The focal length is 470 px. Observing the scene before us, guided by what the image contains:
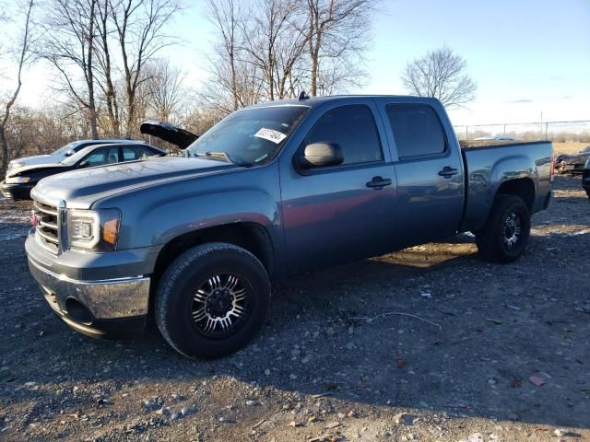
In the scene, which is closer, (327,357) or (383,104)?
(327,357)

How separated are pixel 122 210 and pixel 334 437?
6.08ft

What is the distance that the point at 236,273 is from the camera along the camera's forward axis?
10.9 ft

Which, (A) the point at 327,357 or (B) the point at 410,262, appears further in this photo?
(B) the point at 410,262

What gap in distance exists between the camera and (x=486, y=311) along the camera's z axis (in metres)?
4.21

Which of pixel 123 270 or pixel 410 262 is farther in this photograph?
pixel 410 262

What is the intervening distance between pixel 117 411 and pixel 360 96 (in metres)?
3.30

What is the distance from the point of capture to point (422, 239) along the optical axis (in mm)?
4691

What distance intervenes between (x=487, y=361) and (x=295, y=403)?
4.70 feet

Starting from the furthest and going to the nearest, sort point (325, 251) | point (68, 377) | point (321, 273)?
point (321, 273), point (325, 251), point (68, 377)

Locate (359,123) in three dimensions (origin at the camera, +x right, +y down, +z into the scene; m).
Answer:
(0.59, -0.88, 4.22)

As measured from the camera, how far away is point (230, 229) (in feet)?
11.7

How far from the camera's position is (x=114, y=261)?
2910 millimetres

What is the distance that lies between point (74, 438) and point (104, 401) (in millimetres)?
368

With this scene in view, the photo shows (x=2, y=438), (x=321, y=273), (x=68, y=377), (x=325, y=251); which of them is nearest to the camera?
(x=2, y=438)

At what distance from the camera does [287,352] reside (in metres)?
3.49

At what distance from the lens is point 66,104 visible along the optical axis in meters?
27.0

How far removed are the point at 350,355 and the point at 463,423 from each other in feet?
3.15

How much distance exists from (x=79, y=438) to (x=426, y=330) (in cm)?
261

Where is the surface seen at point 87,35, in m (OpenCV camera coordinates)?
(-11.87, -10.61, 26.56)

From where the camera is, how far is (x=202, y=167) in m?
3.58

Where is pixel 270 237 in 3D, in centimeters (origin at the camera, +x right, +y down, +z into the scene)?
(-19, 12, 357)

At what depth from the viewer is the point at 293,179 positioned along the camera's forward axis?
11.9ft
